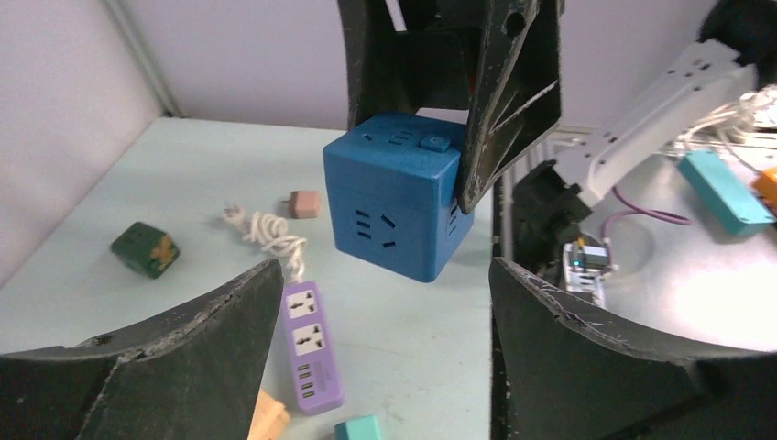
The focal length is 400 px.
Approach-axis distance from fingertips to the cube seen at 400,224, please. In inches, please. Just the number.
1.2
